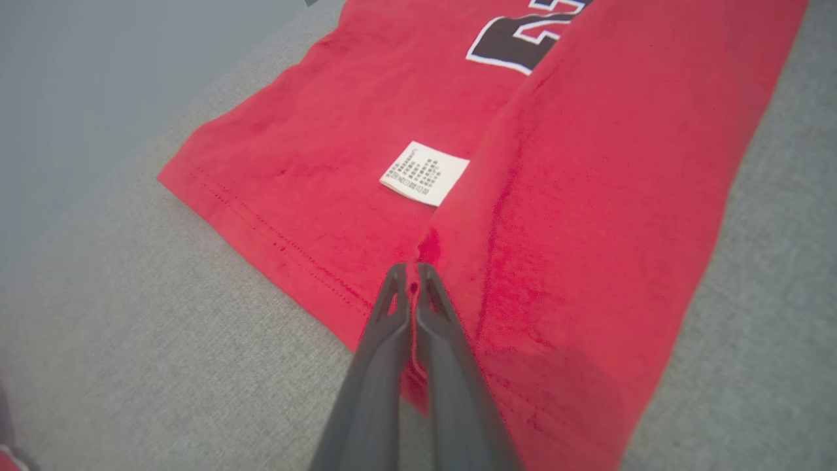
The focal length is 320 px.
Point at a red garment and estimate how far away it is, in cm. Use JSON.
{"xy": [565, 239], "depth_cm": 11.1}
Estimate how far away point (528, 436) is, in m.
0.091
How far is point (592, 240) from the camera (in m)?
0.109
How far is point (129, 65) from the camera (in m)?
0.378
